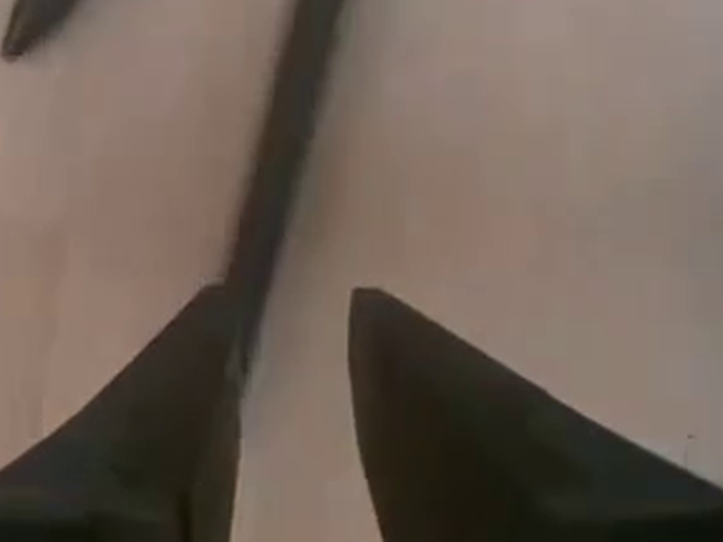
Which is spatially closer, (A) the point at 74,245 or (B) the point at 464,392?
(B) the point at 464,392

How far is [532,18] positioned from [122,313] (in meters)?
0.101

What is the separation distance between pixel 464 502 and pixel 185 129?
0.350 feet

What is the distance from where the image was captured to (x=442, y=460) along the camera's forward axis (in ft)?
0.255

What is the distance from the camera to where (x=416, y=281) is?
174 millimetres

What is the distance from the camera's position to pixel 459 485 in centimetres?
7.5

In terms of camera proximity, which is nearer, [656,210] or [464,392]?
[464,392]

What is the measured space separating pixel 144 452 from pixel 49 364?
0.118m

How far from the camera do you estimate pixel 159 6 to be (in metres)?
0.152

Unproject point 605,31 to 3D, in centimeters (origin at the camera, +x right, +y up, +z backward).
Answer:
(4.6, 4.6, -16.5)

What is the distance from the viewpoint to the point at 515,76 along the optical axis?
0.165 meters

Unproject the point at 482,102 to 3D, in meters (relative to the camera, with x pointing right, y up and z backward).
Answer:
(0.023, 0.033, -0.165)

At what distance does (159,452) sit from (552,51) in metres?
0.127

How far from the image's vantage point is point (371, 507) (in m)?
0.187

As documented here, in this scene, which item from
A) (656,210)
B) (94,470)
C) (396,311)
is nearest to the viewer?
(94,470)

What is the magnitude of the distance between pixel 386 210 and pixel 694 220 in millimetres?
61

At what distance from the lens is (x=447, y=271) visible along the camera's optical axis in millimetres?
174

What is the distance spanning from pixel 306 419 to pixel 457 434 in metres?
0.109

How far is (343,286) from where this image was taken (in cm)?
17.2

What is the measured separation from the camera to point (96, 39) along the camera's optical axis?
0.497ft

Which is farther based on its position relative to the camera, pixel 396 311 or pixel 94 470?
pixel 396 311

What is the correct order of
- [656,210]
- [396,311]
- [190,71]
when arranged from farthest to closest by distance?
[656,210]
[190,71]
[396,311]

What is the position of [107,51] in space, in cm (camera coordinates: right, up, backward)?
(-5.0, 4.3, -15.2)
